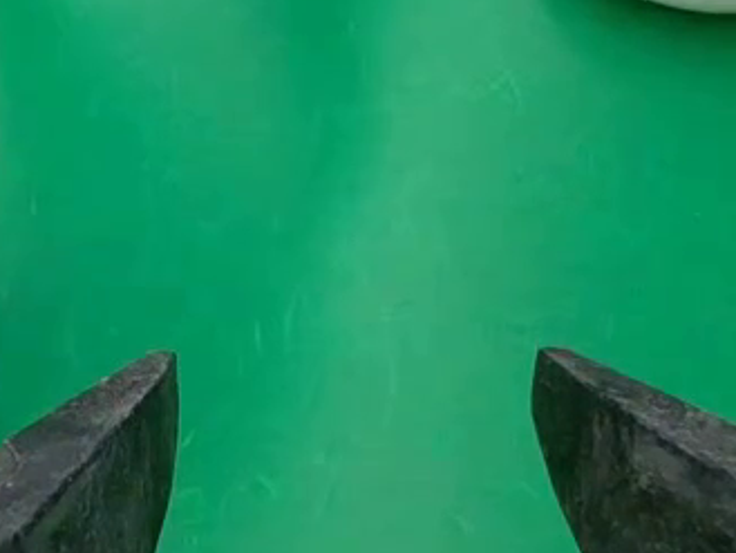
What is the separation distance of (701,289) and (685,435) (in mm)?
238

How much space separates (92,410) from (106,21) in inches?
16.53

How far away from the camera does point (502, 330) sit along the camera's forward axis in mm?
300

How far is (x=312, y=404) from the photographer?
0.295 meters

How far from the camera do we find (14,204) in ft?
1.221

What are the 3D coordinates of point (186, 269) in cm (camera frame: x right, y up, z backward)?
(-8.6, 0.3, -33.6)

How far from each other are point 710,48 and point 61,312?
0.332 m

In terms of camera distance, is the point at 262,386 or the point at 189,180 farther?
the point at 189,180

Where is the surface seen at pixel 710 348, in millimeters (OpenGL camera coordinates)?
(127, -27, -285)

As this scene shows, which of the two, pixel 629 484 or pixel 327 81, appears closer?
pixel 629 484

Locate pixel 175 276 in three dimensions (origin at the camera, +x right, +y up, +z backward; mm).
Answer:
(-91, 0, -335)

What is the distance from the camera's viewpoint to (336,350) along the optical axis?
0.305m

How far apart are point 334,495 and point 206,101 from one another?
225mm

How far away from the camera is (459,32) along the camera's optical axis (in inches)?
15.26

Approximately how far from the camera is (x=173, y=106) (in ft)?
1.285

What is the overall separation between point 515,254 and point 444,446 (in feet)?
0.293

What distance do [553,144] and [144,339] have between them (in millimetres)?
207

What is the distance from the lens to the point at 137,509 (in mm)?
84

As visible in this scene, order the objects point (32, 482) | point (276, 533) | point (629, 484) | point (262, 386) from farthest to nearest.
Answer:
1. point (262, 386)
2. point (276, 533)
3. point (629, 484)
4. point (32, 482)

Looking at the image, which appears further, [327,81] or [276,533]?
[327,81]

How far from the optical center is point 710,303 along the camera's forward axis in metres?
0.293

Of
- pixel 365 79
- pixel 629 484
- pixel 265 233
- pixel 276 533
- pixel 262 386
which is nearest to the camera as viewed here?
pixel 629 484

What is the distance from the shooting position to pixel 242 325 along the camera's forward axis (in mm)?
317
